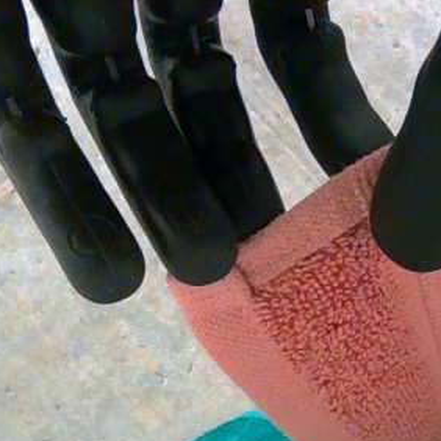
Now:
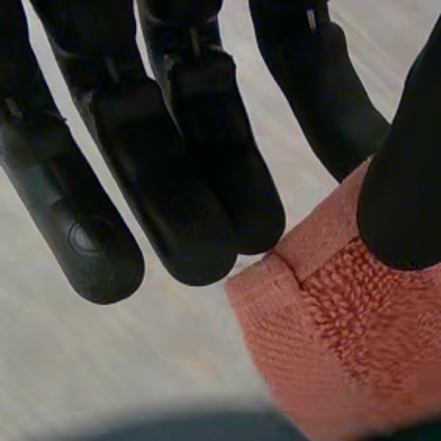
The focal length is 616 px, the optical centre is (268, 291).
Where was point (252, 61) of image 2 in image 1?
hidden
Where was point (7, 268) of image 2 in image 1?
out of view
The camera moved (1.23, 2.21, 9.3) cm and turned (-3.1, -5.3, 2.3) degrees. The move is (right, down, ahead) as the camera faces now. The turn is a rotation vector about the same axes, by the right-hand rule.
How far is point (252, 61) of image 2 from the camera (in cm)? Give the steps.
Match in image 1: hidden, so can't triangulate
Depth ≈ 53.8 cm
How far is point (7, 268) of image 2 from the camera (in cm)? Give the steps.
Match in image 1: out of view, so can't triangulate
Depth ≈ 52.5 cm
